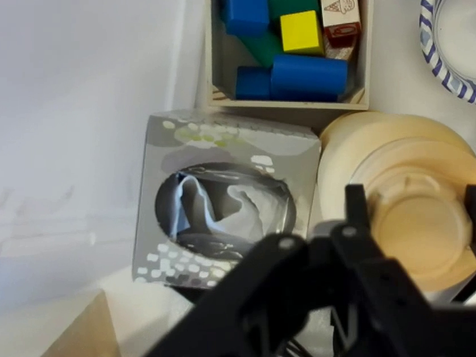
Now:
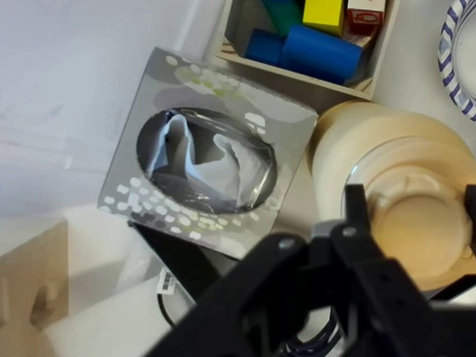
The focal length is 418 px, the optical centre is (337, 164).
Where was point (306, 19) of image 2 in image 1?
[286, 47]
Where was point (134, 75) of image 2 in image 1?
[134, 139]
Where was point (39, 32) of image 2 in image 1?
[35, 123]
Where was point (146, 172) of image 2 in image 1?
[170, 236]
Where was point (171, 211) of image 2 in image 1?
[203, 267]
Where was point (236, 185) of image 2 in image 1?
[259, 228]
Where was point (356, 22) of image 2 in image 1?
[335, 36]
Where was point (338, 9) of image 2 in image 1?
[314, 30]
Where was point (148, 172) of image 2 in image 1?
[172, 236]
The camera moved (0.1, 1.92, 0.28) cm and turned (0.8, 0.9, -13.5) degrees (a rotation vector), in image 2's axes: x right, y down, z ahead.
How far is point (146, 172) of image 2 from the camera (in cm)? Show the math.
Match in image 1: (170, 236)
Lens distortion: small
Corrected for the turn = (170, 236) rotated by (-0.8, -0.9, 13.5) degrees = (149, 200)
Disparity in y = 200 - 172 = 28 px
Pixels from centre = 200 - 164 = 36 px
Depth = (focal length * move down - pixels from centre * move ahead) / disparity = (418 * 1.92 - 36 * 0.28) / 28 = (802.56 - 10.08) / 28 = 792.48 / 28 = 28.3 cm
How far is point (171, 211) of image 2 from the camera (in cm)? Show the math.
Match in image 1: (203, 267)
Lens distortion: small
Corrected for the turn = (203, 267) rotated by (-0.8, -0.9, 13.5) degrees = (174, 238)
Disparity in y = 238 - 211 = 27 px
Pixels from centre = 238 - 164 = 74 px
Depth = (focal length * move down - pixels from centre * move ahead) / disparity = (418 * 1.92 - 74 * 0.28) / 27 = (802.56 - 20.72) / 27 = 781.84 / 27 = 29.0 cm
